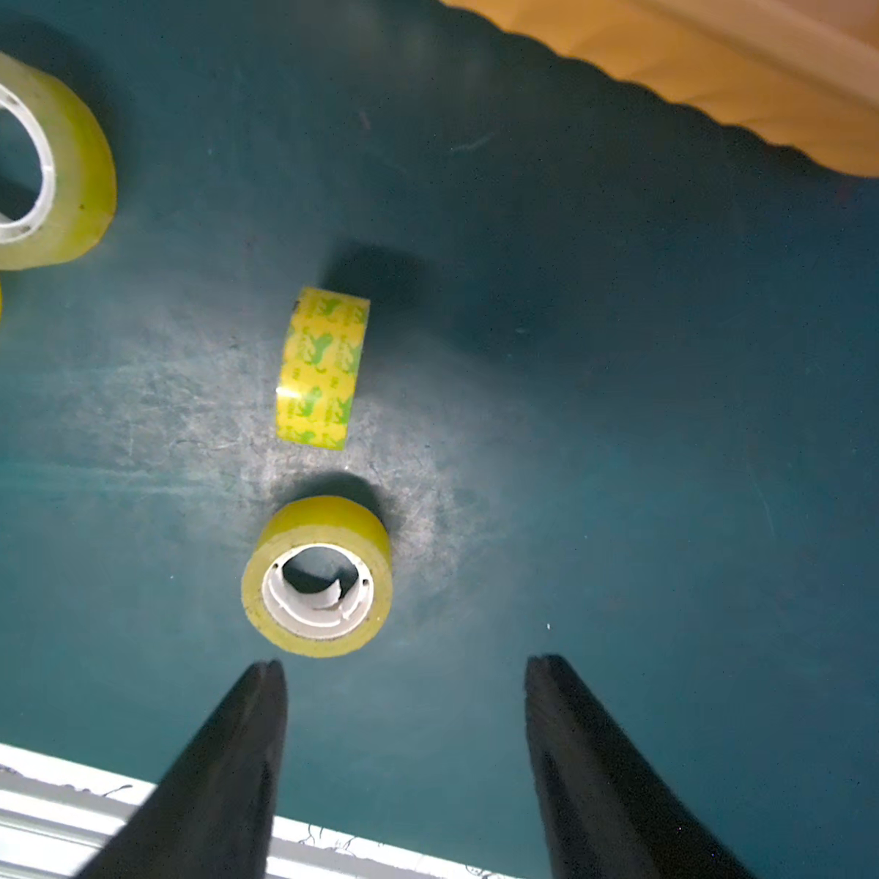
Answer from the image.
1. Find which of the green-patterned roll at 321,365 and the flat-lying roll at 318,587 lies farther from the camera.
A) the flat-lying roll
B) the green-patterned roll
A
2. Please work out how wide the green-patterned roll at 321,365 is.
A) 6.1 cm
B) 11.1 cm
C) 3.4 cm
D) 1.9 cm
D
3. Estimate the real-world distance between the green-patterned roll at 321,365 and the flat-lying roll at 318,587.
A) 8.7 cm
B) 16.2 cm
A
